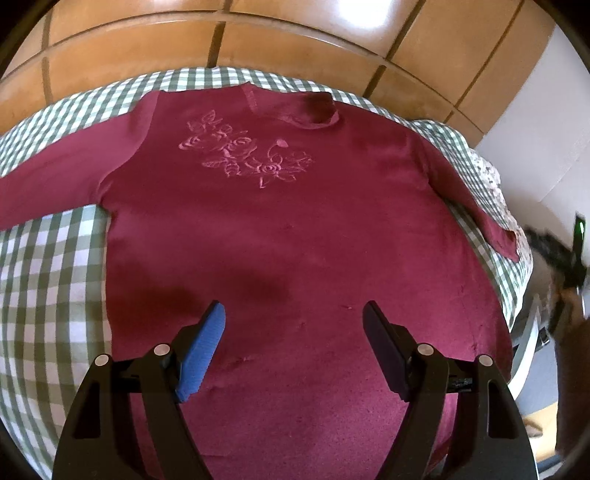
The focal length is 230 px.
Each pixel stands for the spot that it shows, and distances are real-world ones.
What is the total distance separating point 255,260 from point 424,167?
32.2 cm

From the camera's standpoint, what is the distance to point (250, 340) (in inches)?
5.16

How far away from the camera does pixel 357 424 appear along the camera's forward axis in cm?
11.3

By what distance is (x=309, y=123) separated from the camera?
26.6cm

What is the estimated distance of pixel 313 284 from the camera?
0.164m

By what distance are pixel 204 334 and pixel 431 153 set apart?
42.1cm

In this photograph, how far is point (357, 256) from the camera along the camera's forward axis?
0.189m

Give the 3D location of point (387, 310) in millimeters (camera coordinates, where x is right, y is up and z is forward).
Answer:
(77, -53, 172)

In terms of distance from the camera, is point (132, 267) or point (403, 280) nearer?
point (132, 267)

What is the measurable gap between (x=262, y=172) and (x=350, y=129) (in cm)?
18.1

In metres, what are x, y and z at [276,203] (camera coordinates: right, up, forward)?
(-0.016, 0.035, 0.189)

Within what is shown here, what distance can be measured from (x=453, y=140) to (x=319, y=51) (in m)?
0.524

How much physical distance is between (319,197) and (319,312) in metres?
0.107

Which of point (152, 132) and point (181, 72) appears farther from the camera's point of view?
point (181, 72)

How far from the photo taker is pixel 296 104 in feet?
0.947

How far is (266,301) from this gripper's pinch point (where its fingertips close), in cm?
2.6

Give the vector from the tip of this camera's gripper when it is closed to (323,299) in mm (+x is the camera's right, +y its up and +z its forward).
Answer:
(21, -4, 30)

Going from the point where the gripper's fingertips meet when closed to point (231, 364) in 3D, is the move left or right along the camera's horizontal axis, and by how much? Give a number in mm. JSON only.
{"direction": "left", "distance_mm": 37}

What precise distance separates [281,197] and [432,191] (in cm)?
25.9

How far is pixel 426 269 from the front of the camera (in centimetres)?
21.2

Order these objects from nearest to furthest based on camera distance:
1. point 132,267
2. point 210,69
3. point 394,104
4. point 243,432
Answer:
point 243,432 < point 132,267 < point 210,69 < point 394,104

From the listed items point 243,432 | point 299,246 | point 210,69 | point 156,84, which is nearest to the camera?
point 243,432

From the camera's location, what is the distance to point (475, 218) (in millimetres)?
310

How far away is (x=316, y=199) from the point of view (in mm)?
206

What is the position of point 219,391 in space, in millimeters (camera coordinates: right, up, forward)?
(-44, -85, 108)

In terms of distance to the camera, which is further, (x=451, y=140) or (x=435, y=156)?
(x=451, y=140)

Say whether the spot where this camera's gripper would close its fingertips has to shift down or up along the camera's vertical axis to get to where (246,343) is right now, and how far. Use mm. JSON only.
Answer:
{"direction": "down", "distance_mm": 26}
